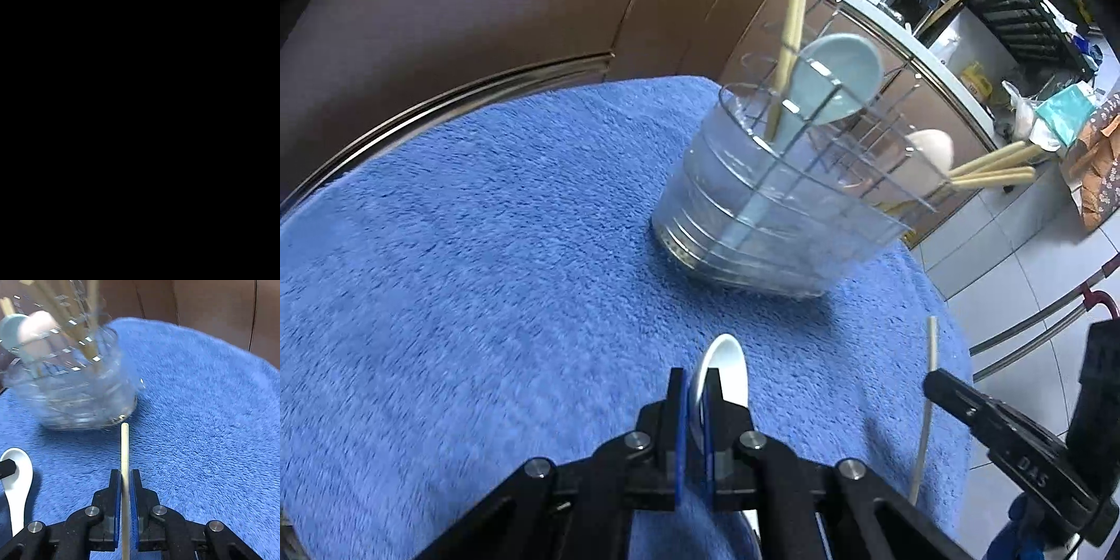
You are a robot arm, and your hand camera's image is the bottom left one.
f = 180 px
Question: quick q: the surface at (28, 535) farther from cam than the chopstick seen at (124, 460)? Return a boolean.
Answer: False

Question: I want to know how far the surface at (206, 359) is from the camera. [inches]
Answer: Roughly 10.6 inches

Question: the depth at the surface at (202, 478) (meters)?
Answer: Roughly 0.164 meters

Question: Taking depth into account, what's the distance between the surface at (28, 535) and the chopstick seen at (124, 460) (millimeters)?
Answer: Roughly 85 millimeters

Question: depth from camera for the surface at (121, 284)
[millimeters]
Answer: Roughly 576 millimeters

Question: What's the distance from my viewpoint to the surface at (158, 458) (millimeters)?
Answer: Roughly 186 millimeters

